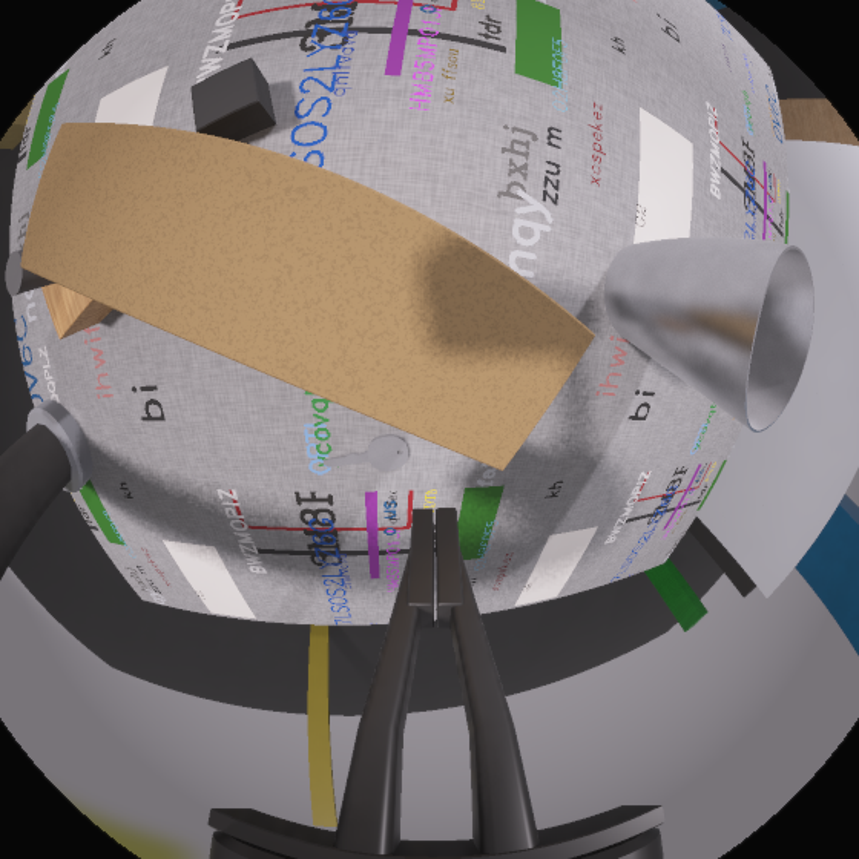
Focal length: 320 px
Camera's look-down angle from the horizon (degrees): 59
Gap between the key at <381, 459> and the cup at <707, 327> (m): 0.166
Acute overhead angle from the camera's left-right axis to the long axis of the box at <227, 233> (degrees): 30
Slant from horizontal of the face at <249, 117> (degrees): 90
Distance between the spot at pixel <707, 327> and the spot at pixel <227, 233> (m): 0.180
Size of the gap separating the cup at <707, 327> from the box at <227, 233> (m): 0.072
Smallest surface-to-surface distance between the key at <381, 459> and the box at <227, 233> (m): 0.051
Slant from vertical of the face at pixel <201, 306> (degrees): 90
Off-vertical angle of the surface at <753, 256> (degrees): 2
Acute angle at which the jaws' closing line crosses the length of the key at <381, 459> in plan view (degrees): 3
